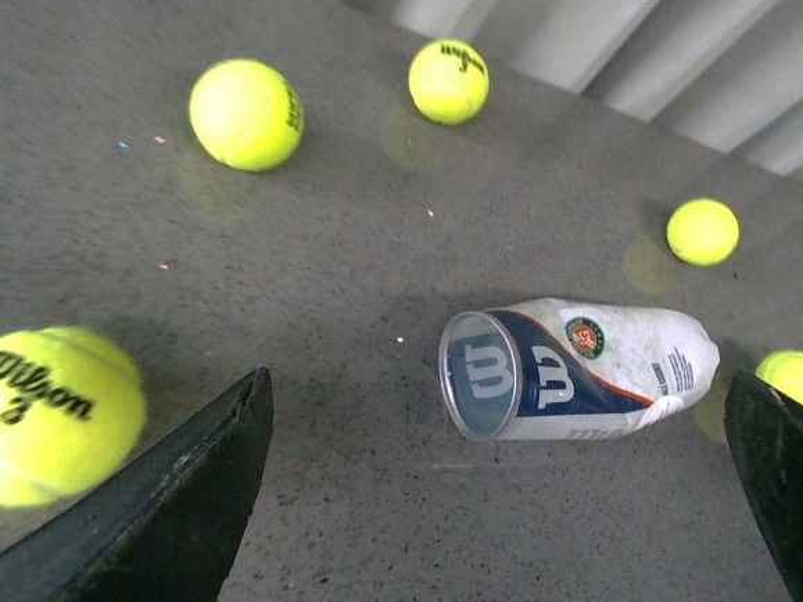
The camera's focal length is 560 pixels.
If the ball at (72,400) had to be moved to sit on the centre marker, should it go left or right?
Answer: Right.
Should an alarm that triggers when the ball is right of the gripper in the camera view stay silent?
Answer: Yes.
